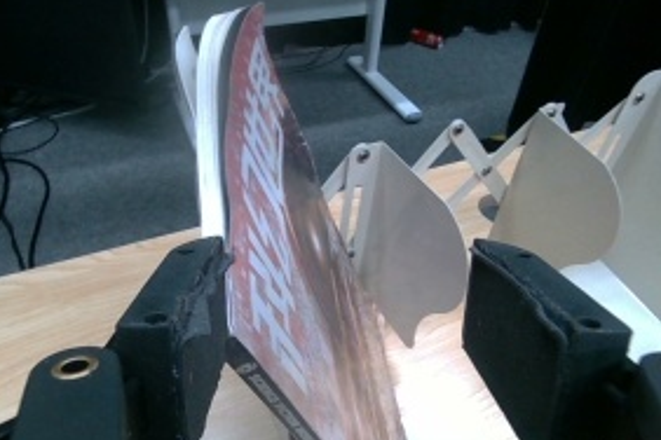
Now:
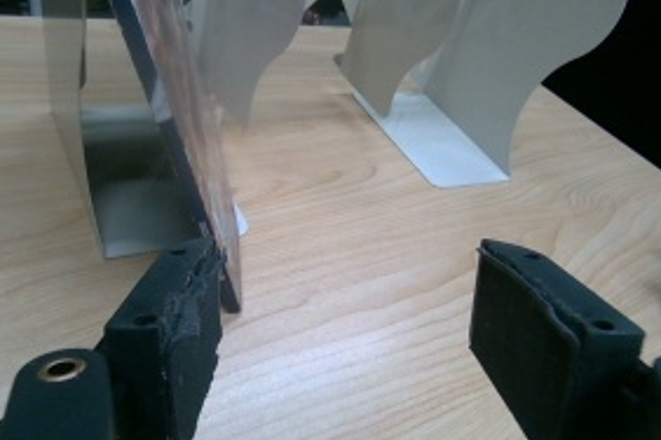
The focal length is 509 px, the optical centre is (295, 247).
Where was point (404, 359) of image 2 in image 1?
out of view
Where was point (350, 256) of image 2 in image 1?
out of view
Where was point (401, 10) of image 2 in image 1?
[554, 213]
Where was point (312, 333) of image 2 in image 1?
out of view
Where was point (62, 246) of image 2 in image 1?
out of view
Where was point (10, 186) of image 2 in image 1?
[228, 434]
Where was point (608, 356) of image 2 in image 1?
on the gripper
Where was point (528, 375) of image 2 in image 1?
on the gripper
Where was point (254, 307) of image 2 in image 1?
out of view
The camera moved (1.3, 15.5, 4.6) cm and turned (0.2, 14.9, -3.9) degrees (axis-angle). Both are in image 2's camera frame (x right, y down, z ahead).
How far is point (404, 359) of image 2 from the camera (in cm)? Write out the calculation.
In image 1: out of view, so can't triangulate
Depth ~ 26.1 cm
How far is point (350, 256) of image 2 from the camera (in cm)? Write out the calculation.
In image 1: out of view, so can't triangulate
Depth ~ 30.5 cm
